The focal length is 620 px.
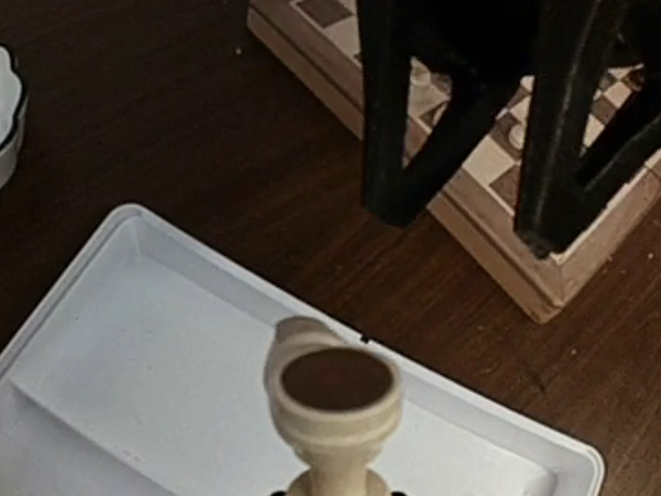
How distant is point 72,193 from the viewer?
33.6 cm

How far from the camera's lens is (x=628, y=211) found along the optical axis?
1.212 feet

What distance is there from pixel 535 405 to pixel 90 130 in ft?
1.013

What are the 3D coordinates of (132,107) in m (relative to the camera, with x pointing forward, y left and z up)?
(0.371, 0.126, 0.088)

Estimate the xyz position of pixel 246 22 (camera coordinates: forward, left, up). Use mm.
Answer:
(423, 61, 162)

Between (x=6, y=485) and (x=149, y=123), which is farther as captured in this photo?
(x=149, y=123)

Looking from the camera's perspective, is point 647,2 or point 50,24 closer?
point 647,2

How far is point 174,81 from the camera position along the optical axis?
38.7 centimetres

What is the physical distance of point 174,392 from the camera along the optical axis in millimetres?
292

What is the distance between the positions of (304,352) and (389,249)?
0.904 ft

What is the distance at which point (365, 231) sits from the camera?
1.174ft

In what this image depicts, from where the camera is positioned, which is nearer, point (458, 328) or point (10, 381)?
point (10, 381)

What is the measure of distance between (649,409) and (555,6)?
0.297 meters

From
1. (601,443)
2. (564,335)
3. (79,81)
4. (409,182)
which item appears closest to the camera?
(409,182)

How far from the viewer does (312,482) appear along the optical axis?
0.083 metres

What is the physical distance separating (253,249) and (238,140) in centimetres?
7.6

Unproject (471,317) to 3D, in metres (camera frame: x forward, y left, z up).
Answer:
(0.343, -0.080, -0.040)

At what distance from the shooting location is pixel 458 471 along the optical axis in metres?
0.296

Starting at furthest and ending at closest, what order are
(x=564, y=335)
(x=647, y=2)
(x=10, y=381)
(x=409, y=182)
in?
(x=564, y=335) > (x=10, y=381) > (x=409, y=182) > (x=647, y=2)

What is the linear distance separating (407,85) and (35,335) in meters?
0.197

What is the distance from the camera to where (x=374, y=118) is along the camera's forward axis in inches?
6.87

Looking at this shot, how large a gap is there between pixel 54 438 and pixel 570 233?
0.250 m

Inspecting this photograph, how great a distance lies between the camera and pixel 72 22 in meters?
0.397
